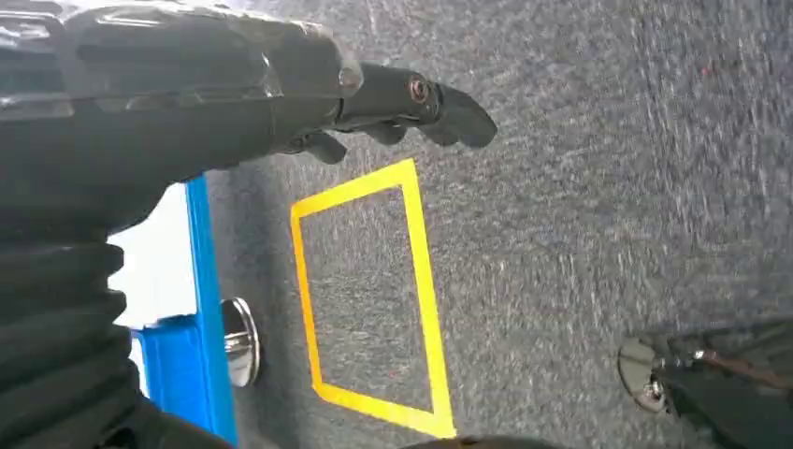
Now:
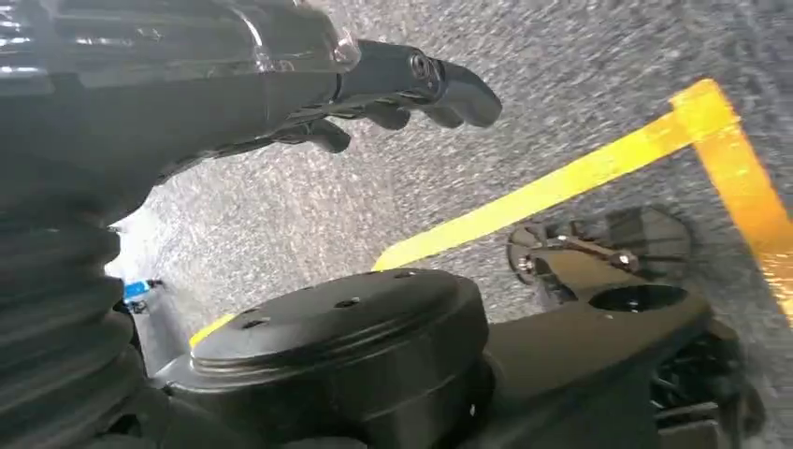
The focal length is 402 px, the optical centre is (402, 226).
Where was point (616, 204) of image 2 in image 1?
[702, 299]
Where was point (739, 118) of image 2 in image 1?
out of view
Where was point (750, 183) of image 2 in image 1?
out of view
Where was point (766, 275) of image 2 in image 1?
out of view
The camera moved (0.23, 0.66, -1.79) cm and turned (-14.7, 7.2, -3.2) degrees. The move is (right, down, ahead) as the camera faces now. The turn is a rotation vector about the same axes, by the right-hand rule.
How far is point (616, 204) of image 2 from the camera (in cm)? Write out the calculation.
Same point in image 1: (702, 299)
Lens distortion: small
Without the rotation = (702, 299) rotated by (14.7, -7.2, 3.2) degrees = (624, 207)
Shift in x = 624 - 616 = 8 px, too small to triangulate
Depth by eye ~ 50.9 cm
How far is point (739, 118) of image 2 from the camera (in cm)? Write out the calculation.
Same point in image 1: out of view, so can't triangulate
Depth by eye ~ 42.3 cm
